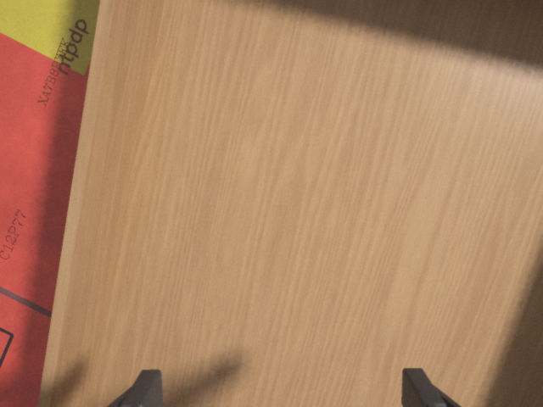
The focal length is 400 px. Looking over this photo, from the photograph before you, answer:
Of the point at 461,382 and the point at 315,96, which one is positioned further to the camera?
the point at 461,382

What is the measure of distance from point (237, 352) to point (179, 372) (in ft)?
0.112

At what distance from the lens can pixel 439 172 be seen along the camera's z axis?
193 mm

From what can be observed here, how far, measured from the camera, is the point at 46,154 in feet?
0.670

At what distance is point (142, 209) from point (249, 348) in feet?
0.299

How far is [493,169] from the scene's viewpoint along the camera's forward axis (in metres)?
0.191

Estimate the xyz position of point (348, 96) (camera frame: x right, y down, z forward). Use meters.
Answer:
(0.036, -0.050, 0.189)

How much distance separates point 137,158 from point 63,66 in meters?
0.057

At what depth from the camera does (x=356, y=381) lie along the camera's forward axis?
21.3 centimetres

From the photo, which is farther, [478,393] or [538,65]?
[478,393]

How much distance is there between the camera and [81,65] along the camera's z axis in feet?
0.643

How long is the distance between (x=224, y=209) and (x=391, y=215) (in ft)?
0.269

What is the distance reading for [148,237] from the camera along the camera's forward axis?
0.673ft

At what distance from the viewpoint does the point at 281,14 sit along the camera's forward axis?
7.26 inches

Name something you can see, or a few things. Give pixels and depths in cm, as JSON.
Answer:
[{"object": "bin", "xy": [305, 205], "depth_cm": 19.8}]

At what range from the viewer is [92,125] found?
0.149m

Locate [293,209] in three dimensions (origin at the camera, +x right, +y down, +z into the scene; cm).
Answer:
(1.1, 0.3, 19.9)
